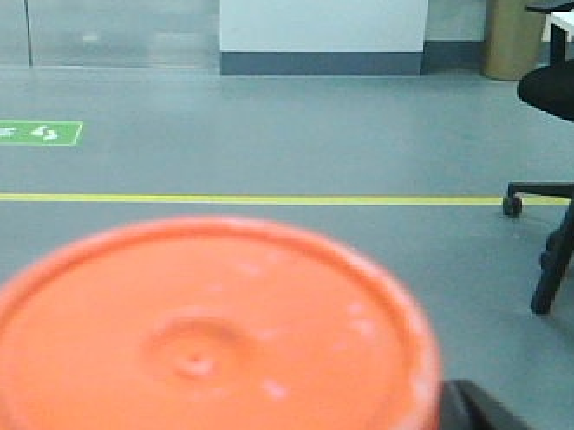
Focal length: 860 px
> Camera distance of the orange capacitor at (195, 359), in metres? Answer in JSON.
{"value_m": 0.079}
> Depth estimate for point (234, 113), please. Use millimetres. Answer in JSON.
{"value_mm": 3548}
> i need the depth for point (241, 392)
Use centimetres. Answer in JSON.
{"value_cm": 7.6}
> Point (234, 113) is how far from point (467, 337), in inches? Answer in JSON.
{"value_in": 67.8}
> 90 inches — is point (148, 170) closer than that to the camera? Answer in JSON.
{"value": false}
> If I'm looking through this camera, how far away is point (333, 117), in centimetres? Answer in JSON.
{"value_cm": 356.3}
